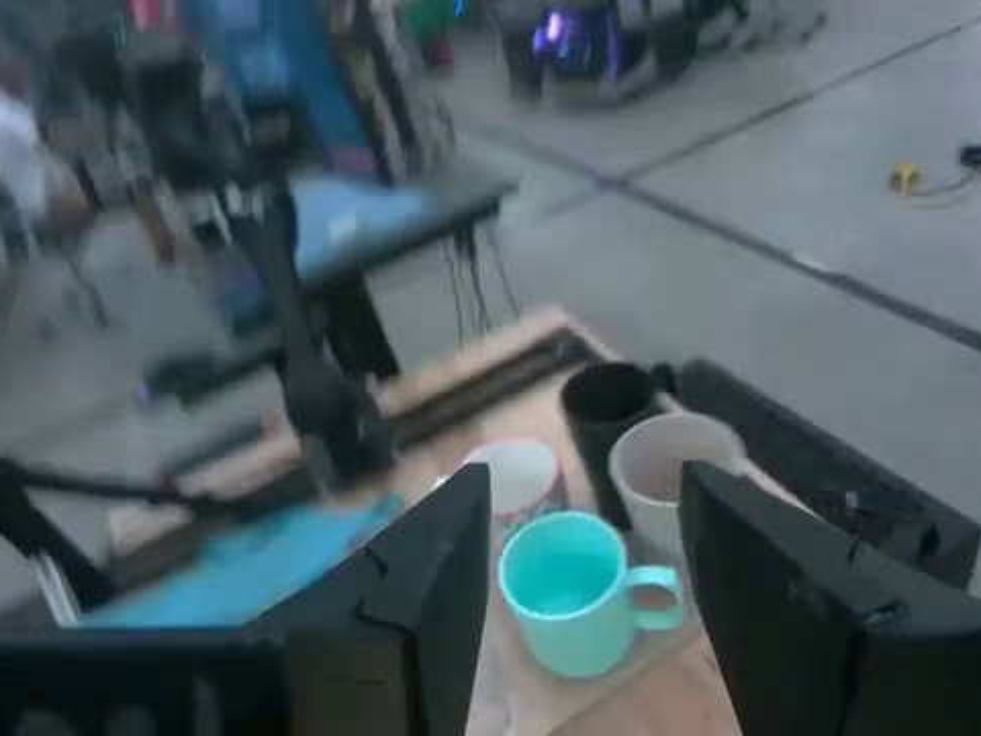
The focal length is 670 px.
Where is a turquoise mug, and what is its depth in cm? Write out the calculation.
Location: (571, 583)
Opposite edges: (541, 517), (629, 650)
Apparent size = √((629 − 541)² + (650 − 517)²) = 159 px
Physical size ≈ 10.7 cm
Distance from the camera = focal length × physical size / apparent size = 670 × 10.7 / 159 = 45.1 cm
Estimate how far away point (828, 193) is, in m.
2.863
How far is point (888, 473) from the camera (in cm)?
103.5
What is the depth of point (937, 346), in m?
2.009
